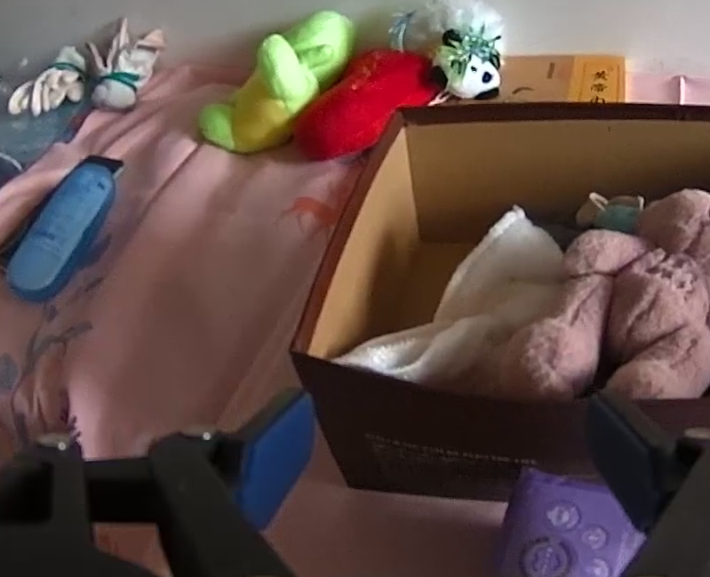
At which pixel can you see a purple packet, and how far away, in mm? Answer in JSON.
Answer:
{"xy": [566, 539], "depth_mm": 228}

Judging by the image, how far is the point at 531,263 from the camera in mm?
322

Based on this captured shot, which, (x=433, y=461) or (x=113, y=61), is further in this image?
(x=113, y=61)

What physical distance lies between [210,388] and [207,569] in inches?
14.44

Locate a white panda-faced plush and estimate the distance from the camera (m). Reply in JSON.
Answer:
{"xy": [471, 49], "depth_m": 0.581}

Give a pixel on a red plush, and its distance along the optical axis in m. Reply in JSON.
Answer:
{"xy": [359, 105], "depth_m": 0.564}

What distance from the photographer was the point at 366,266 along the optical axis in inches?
13.99

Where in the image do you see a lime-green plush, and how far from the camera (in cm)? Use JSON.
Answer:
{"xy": [280, 79], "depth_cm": 56.3}

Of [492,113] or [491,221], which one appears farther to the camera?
[491,221]

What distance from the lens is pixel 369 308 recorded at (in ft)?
1.186

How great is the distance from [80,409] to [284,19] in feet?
1.604

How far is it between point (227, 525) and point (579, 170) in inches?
14.39

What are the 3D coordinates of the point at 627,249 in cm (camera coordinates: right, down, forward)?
(12.8, -1.8, 29.1)

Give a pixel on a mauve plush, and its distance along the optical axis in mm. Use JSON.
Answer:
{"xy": [661, 292], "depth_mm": 267}

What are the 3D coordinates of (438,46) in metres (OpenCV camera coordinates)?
(0.074, -0.224, 0.582)

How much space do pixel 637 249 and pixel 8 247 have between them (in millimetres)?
533

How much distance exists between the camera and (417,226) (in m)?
0.450

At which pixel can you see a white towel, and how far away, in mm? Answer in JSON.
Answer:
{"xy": [483, 299], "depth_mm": 325}

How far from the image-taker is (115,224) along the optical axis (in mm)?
573

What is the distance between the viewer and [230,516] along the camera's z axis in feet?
0.259

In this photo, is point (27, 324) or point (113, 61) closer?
point (27, 324)

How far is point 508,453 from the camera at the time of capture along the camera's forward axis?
0.845 feet

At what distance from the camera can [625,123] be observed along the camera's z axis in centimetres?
36.1
